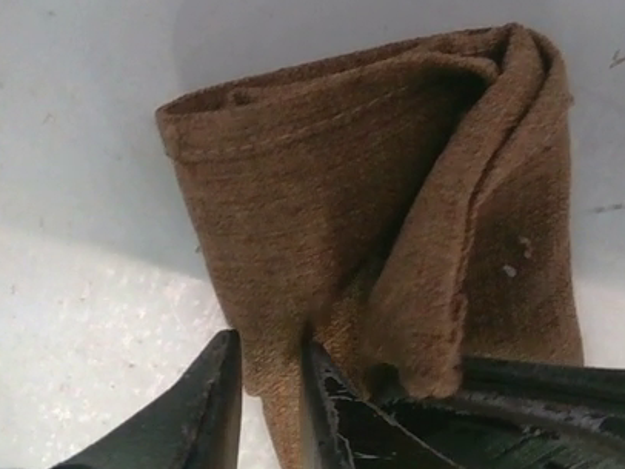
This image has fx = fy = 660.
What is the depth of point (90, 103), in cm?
13.8
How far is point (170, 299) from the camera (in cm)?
16.3
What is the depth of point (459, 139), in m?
0.124
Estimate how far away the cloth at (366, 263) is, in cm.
14.1
